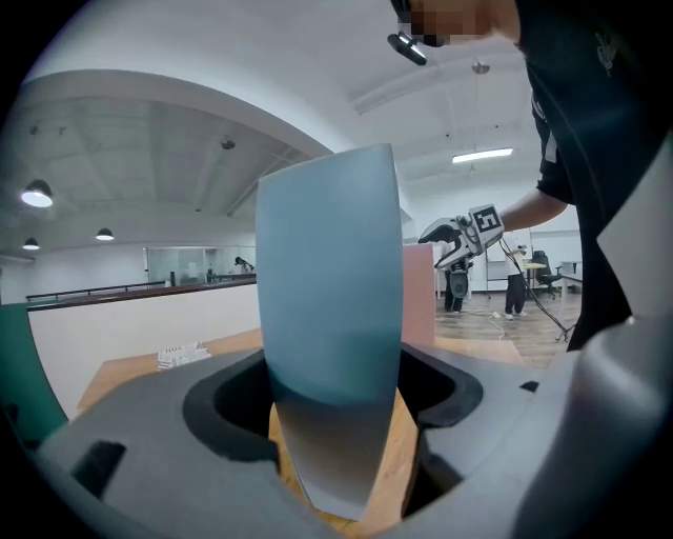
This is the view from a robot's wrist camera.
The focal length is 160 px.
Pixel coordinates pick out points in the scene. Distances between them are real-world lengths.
point-to-point distance the spot at (308,313)–the spot at (411,347) ... 3.0 inches
the spot at (411,347) z distance from camera ... 3.8 inches
distance from camera to the spot at (474,351) ... 13.8 inches
true distance the spot at (256,159) to the spot at (474,351) ... 166.2 inches
the spot at (346,367) to the spot at (376,286) dist ... 1.9 inches
